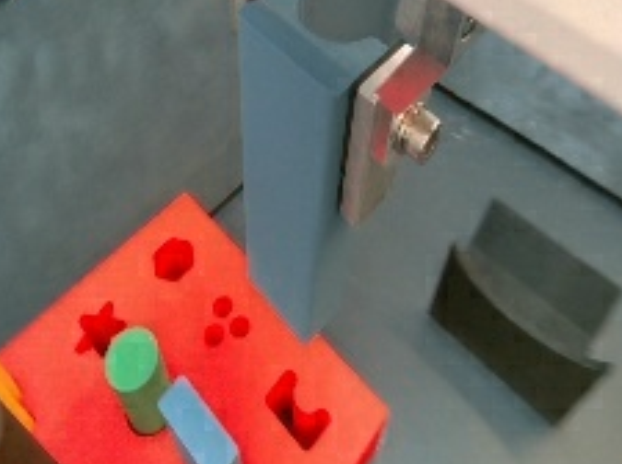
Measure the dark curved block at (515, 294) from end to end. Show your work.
True span ≈ 14.7 cm
Edges: (466, 250), (604, 373)
Apparent span = √((604 − 466)² + (373 − 250)²) = 185 px
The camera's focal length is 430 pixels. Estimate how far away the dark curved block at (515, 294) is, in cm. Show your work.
Distance = focal length × true span / apparent span = 430 × 14.7 / 185 = 34.2 cm
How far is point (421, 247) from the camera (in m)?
0.432
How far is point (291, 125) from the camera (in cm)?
12.4
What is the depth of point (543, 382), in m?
0.330
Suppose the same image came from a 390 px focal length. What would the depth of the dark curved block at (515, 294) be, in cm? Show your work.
Distance = focal length × true span / apparent span = 390 × 14.7 / 185 = 31.0 cm
